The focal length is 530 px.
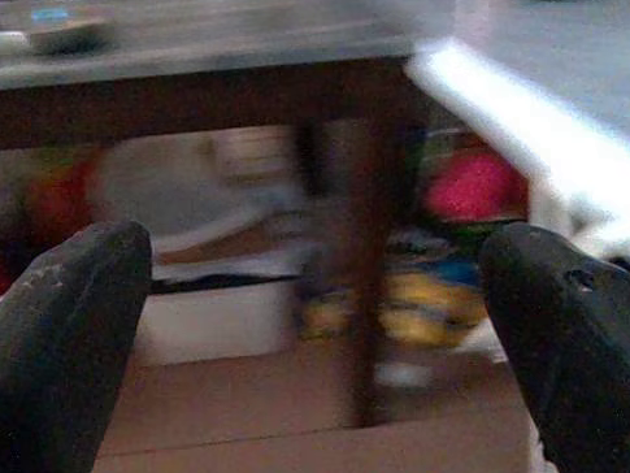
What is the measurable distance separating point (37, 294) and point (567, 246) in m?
0.08

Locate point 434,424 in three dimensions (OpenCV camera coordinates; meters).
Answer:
(0.215, 0.340, 0.978)

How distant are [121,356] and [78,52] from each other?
55.9 centimetres

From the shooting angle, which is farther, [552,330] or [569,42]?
[569,42]

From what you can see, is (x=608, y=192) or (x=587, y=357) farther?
(x=608, y=192)

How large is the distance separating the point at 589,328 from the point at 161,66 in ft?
1.70

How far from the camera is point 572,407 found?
0.246 ft

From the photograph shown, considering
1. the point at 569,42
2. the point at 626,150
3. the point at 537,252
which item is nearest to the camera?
the point at 537,252

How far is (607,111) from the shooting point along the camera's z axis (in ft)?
1.16

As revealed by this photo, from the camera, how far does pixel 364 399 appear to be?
0.93m

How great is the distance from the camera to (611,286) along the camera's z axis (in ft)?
0.25

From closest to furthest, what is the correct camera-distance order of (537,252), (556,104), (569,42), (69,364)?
(69,364) → (537,252) → (556,104) → (569,42)

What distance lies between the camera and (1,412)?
56mm

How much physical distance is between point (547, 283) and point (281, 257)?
0.89m

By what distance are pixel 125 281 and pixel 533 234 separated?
7.1 centimetres

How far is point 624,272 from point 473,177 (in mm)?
990

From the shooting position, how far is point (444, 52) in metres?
0.53

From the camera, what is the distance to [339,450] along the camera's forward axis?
3.085 feet

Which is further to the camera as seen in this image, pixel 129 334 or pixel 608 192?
pixel 608 192

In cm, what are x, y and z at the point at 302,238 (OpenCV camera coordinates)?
(-2.5, 0.3, 100.6)

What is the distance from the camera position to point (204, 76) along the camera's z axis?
1.738 ft

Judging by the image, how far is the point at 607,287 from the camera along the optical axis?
0.07 metres

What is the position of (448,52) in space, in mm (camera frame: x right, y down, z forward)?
(131, -181, 521)
